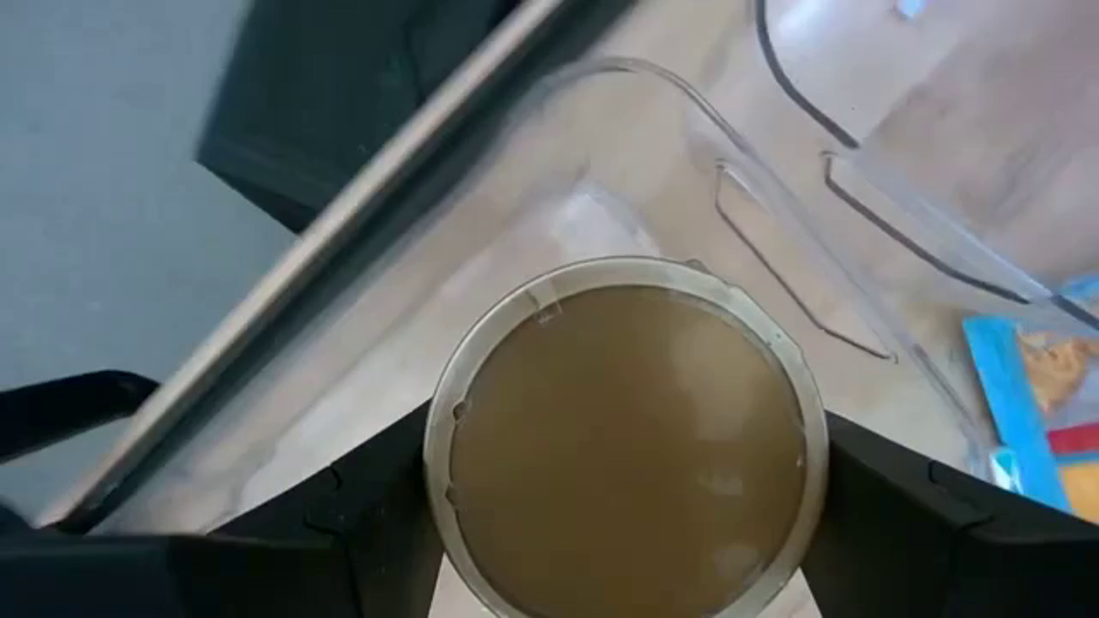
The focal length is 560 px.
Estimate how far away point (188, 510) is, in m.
0.246
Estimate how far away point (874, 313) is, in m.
0.252
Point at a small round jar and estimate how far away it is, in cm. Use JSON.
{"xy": [627, 436], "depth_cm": 7.7}
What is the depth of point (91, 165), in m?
0.960
